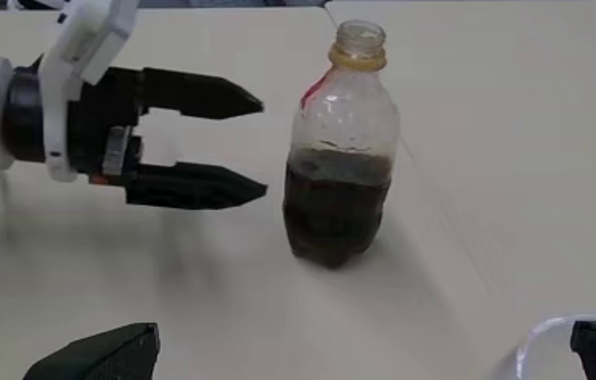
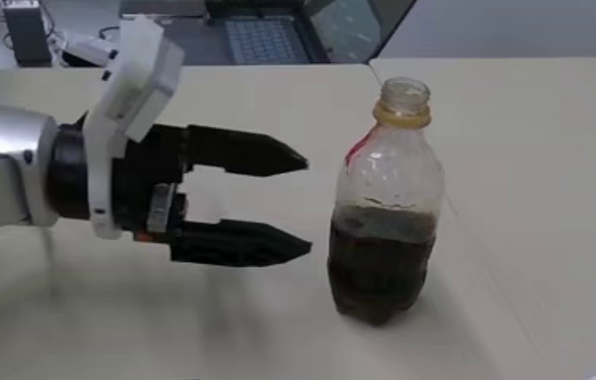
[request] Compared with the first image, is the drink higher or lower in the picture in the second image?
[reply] lower
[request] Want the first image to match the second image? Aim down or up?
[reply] up
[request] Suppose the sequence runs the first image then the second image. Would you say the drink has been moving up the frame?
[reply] no
